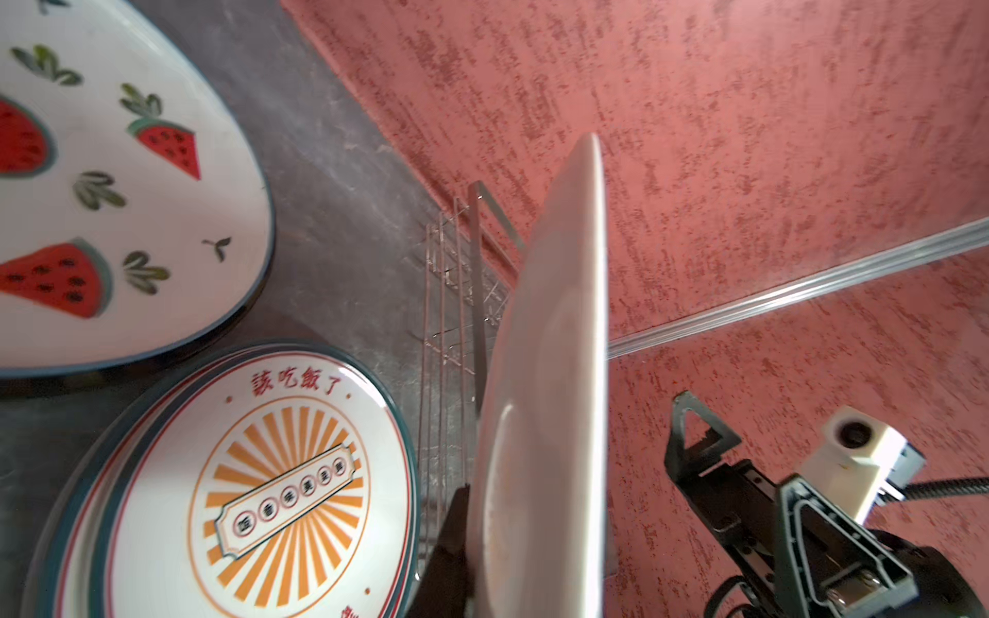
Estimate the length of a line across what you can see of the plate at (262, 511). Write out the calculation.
Actual span ≈ 18.6 cm
Edge pixels: (115, 481), (415, 481)
Span in pixels = 415 - 115 = 300 px
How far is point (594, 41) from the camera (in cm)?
43.5
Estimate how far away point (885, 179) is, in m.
0.595
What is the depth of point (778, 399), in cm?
73.3
